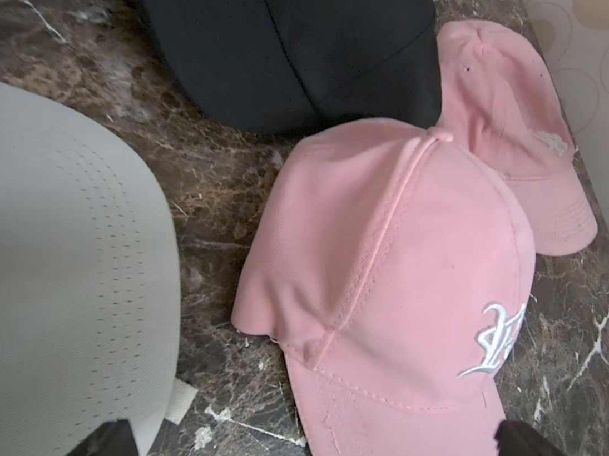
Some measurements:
Question: If the white brim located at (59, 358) were nudged slightly to the right in the image, would the gap between it and the pink cap located at (386, 281) in the photo shrink?
Answer: yes

Question: If the image were rotated 180 degrees, which side of the pink cap located at (386, 281) would the white brim be on, right or left?
Answer: right

